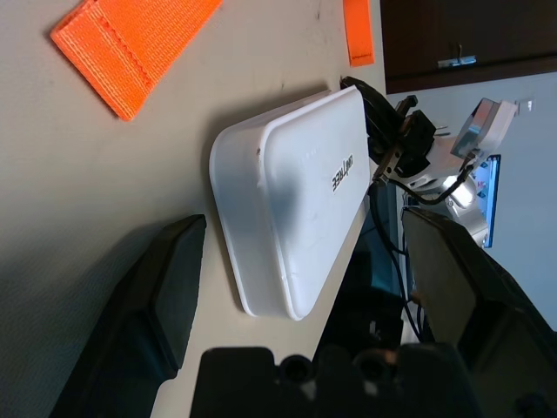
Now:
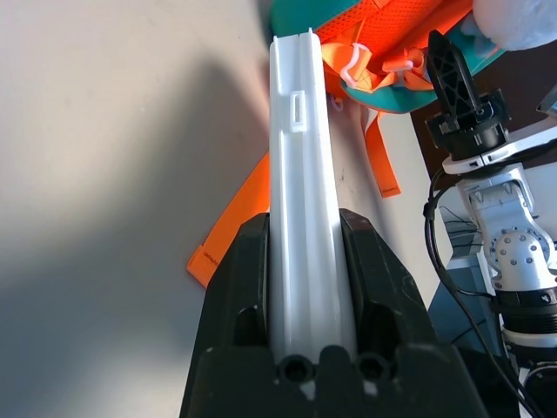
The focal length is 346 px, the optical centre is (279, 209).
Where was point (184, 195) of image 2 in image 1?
out of view
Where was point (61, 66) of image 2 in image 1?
out of view
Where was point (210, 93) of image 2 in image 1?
out of view
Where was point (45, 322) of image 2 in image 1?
out of view
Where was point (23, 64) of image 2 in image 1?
out of view
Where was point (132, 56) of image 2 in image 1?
out of view
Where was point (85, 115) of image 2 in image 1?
out of view
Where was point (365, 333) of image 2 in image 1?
on the gripper
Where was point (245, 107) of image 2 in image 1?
out of view
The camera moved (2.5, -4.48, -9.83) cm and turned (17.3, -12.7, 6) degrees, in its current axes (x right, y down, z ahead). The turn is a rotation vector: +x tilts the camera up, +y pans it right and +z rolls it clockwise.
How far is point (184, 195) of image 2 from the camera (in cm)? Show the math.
Match in image 1: out of view, so can't triangulate
Estimated depth ≈ 20.7 cm
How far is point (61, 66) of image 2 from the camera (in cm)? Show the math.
Match in image 1: out of view, so can't triangulate
Estimated depth ≈ 16.3 cm
